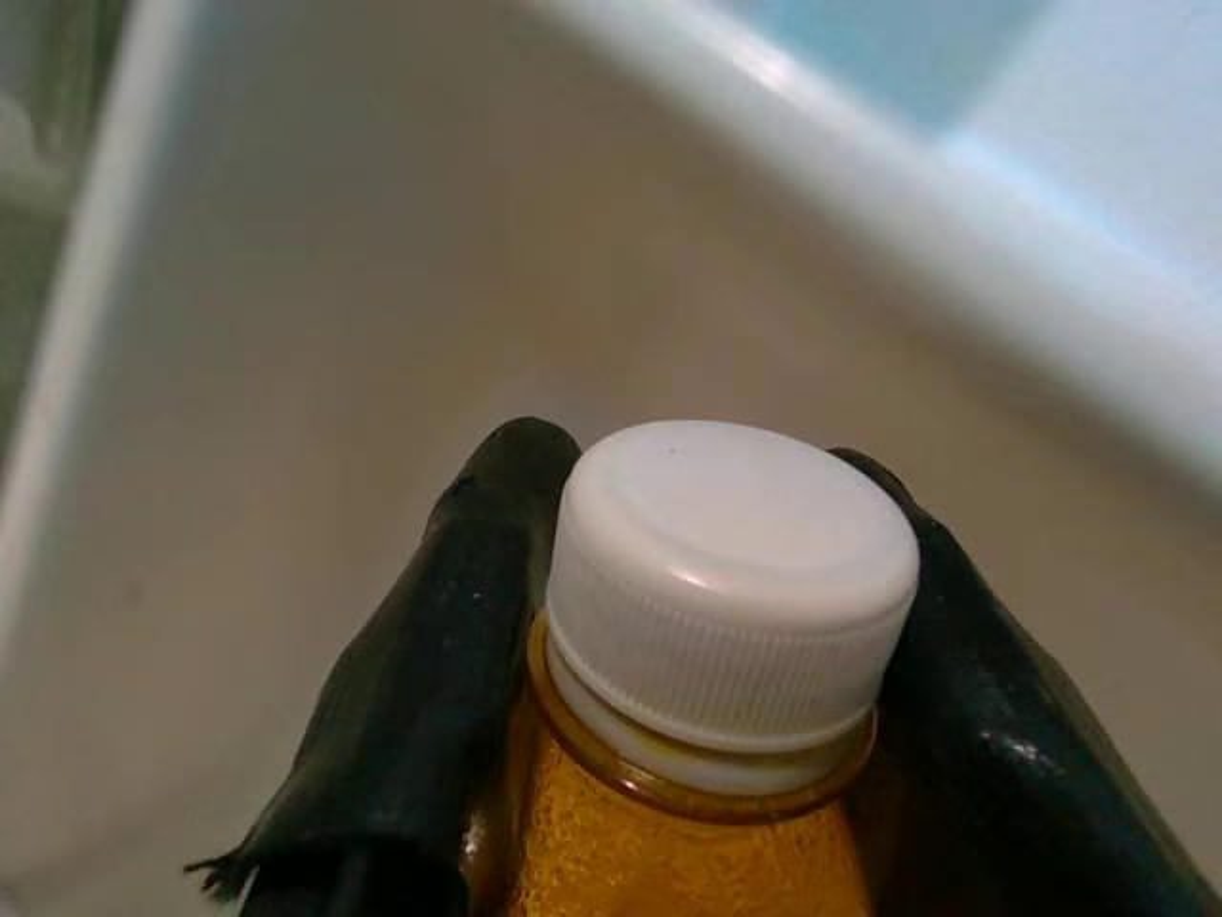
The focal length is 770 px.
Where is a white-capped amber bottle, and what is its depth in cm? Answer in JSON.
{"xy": [732, 587], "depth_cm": 5.5}
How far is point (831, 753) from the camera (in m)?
0.061
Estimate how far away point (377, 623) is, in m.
0.061
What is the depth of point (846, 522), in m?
0.064
